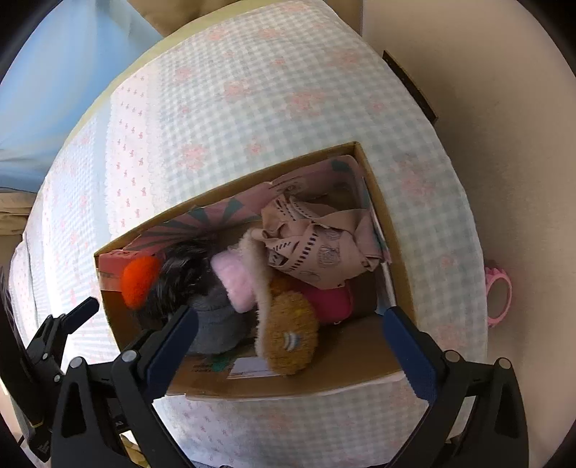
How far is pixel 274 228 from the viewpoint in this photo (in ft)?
0.564

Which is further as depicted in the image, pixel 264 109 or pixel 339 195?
pixel 264 109

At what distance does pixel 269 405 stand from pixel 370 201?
0.921ft

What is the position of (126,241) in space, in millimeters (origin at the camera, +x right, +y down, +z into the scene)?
(-171, -3, 189)

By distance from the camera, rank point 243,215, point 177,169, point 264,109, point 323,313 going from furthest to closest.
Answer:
point 177,169 > point 264,109 > point 243,215 > point 323,313

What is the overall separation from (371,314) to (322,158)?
16.0 cm

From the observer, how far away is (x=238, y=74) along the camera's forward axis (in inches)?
10.27

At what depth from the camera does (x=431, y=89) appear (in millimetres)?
312

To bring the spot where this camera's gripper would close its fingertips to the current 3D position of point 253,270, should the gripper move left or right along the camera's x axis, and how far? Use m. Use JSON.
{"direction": "left", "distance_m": 0.029}

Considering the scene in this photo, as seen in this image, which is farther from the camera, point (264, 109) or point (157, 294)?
point (264, 109)

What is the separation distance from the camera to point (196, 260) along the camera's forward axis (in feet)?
0.697

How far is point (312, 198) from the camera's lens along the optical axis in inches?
8.56

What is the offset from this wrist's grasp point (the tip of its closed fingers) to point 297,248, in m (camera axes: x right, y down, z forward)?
(0.006, -0.034, 0.030)

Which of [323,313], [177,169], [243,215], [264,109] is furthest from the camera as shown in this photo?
[177,169]

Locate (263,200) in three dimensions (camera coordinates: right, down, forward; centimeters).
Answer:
(-2.1, -3.8, 18.5)

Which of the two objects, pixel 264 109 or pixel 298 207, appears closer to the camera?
pixel 298 207

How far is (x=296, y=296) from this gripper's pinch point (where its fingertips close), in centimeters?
3.7

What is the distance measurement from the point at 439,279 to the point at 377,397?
0.162 metres

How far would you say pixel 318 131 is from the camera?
236 millimetres

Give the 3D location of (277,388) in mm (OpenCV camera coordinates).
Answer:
(-9, 114, 148)

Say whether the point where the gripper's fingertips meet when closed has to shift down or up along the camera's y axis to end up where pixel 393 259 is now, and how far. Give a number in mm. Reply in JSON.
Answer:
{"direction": "up", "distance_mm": 27}

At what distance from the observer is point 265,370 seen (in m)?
0.176

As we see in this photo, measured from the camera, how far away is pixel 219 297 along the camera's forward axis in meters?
0.202

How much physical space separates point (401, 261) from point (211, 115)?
305 millimetres

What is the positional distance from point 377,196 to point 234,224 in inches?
6.03

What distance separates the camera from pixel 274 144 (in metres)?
0.247

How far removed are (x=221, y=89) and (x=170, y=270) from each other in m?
0.272
